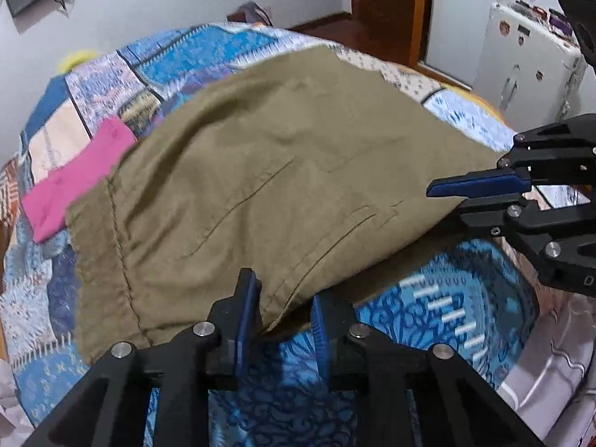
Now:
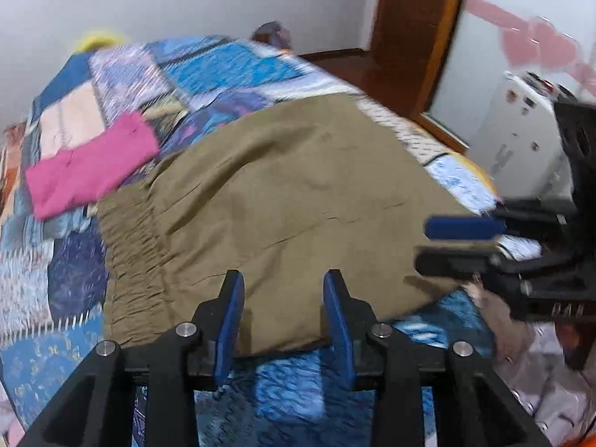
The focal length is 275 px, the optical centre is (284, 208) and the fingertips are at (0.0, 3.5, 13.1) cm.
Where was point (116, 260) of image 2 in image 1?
[85, 265]
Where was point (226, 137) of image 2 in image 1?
[185, 110]
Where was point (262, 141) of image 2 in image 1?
[220, 104]
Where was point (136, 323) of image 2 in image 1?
[106, 330]
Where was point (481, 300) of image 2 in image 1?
[509, 249]
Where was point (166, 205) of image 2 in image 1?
[126, 194]
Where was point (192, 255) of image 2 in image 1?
[153, 241]
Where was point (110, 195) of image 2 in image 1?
[77, 199]
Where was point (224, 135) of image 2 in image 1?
[184, 108]
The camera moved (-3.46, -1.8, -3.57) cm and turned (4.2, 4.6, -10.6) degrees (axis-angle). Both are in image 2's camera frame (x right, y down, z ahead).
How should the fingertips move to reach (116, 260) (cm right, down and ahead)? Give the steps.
Same point in image 1: (85, 265)
Lens distortion: too large to triangulate
Estimated depth ~ 18.4 cm
Right of the camera ~ -13.1 cm
Down from the camera ~ 4.1 cm
Offset = (right, down, depth) - fingertips = (-13.1, 4.1, 18.4) - (0.0, 3.5, 13.1) = (-13.1, 0.6, 5.3) cm
Between the fingers? no
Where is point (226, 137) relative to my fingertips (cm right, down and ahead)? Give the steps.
Same point in image 1: (185, 110)
Lens distortion: too large to triangulate
Estimated depth ~ 27.5 cm
Right of the camera ~ -6.0 cm
Down from the camera ~ -7.4 cm
Offset = (right, down, depth) - fingertips = (-6.0, -7.4, 27.5) - (0.0, 3.5, 13.1) = (-6.0, -10.9, 14.4) cm
Between the fingers? no
